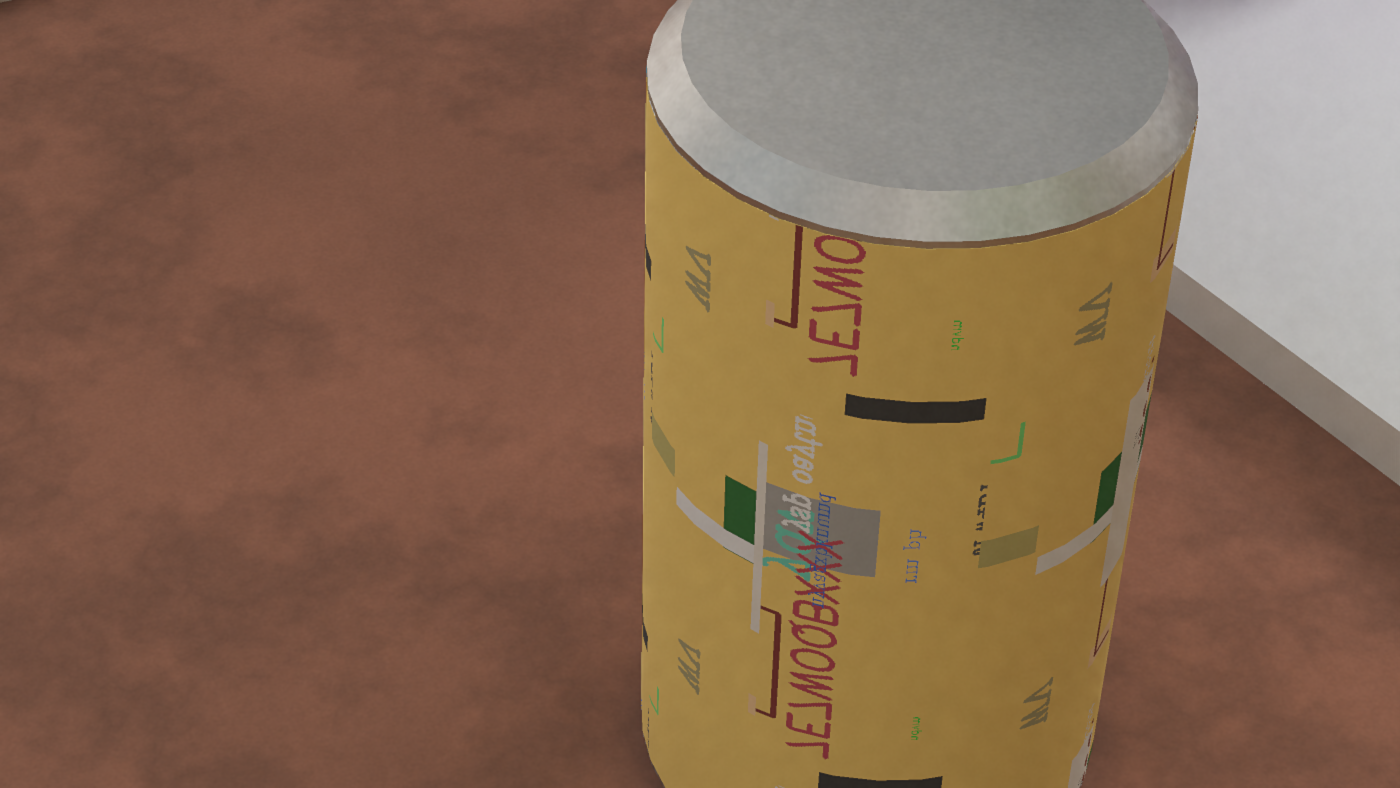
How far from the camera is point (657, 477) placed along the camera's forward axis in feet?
1.179

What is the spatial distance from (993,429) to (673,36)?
0.198ft

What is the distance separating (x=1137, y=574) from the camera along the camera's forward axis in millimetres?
435

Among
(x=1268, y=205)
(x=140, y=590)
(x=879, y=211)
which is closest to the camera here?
(x=879, y=211)

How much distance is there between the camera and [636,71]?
1.761ft

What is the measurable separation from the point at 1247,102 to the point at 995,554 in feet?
0.659

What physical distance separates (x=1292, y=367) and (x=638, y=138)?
0.132m

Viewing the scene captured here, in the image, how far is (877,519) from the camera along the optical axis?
335mm

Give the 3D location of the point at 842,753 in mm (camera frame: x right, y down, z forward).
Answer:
(19, 47, 363)

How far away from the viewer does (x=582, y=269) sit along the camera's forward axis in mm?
490

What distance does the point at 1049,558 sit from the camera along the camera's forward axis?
346 millimetres

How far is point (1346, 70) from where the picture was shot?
0.524 metres

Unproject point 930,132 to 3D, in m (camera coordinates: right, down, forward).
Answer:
(0.026, -0.030, 0.315)

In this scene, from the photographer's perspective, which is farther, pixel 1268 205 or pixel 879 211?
pixel 1268 205

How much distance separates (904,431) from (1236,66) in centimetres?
22.4

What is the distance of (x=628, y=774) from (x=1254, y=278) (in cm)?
14.9

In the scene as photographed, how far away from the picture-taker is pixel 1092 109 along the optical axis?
1.046 ft

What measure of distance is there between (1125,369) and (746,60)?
59 mm

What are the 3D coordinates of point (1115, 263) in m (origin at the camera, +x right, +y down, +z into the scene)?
(0.048, -0.015, 0.318)

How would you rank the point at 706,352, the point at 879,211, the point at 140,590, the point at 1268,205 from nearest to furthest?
the point at 879,211, the point at 706,352, the point at 140,590, the point at 1268,205

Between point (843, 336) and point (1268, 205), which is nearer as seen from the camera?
point (843, 336)

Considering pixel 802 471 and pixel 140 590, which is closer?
pixel 802 471

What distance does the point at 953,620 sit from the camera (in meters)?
0.347
